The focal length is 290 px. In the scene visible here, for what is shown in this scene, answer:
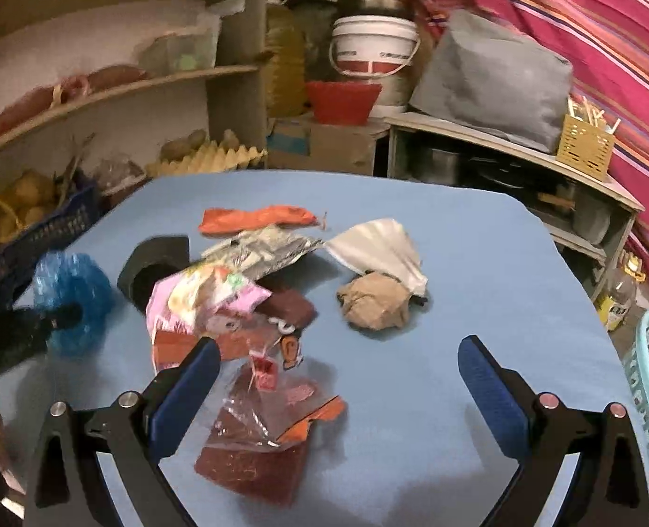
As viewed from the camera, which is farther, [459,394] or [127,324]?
[127,324]

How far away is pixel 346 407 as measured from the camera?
17.2 centimetres

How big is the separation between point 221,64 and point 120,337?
839 mm

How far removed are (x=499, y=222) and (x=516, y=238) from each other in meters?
0.040

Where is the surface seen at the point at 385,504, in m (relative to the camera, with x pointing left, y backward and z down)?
(-0.032, -0.117, 0.134)

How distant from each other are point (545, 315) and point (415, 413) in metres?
0.172

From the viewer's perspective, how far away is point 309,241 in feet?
0.867

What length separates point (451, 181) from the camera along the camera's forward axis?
2.634 ft

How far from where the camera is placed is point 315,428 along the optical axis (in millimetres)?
160

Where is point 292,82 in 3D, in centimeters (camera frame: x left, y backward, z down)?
(11.4, -84.6, -61.4)

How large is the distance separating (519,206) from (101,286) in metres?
0.595

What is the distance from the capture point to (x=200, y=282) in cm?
18.8

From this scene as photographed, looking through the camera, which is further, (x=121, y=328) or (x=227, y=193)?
(x=227, y=193)

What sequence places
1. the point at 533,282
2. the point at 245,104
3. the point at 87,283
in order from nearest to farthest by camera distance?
the point at 87,283 → the point at 533,282 → the point at 245,104

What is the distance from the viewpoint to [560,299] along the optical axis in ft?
0.768

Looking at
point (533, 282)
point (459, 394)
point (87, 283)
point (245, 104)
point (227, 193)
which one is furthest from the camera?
point (245, 104)

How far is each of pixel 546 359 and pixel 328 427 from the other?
18.7 cm

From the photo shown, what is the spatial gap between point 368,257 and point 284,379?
12.6 cm

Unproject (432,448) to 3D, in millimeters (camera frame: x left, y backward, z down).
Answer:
(-65, -143, 115)

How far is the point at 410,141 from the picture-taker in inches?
31.58

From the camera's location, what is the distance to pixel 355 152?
26.74 inches

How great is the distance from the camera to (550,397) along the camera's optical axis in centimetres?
5.7

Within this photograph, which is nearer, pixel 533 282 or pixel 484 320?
pixel 484 320
